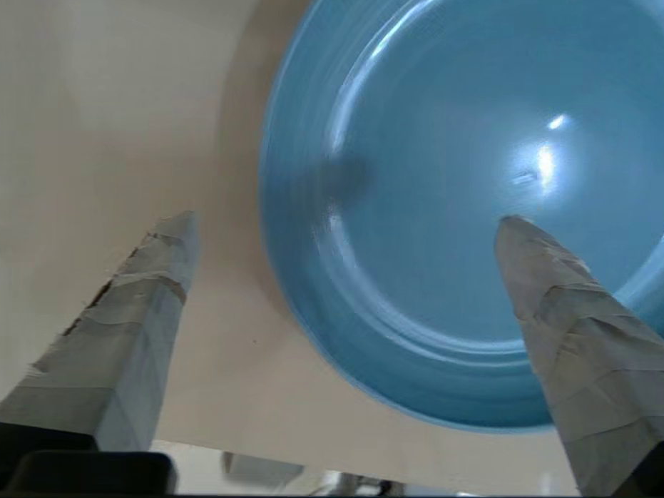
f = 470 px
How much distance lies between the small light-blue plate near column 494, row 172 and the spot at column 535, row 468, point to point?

14.8 centimetres

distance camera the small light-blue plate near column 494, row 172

17.7 centimetres

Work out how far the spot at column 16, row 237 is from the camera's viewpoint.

16.9 centimetres

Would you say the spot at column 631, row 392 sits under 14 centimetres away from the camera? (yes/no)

yes

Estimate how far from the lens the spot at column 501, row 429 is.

18.8 centimetres

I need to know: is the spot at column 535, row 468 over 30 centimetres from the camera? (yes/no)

no

